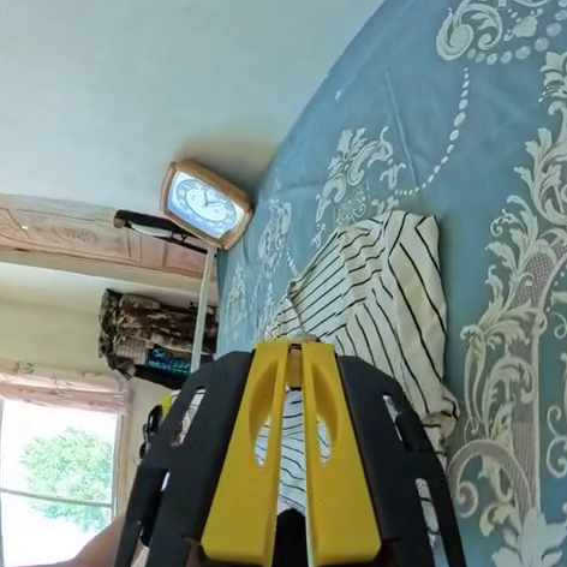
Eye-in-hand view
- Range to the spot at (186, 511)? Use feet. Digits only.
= 0.2
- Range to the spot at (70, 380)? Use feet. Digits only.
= 10.5
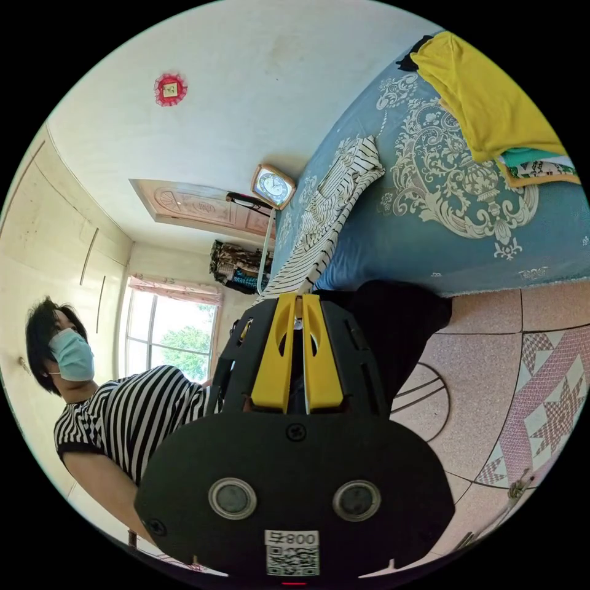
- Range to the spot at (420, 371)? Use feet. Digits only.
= 2.4
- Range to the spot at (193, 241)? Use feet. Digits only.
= 9.9
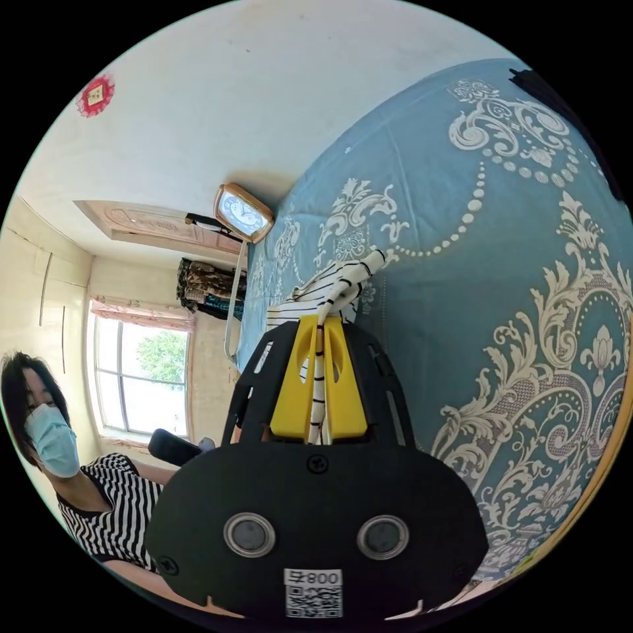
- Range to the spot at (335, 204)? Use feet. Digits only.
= 1.6
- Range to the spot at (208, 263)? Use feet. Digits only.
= 7.9
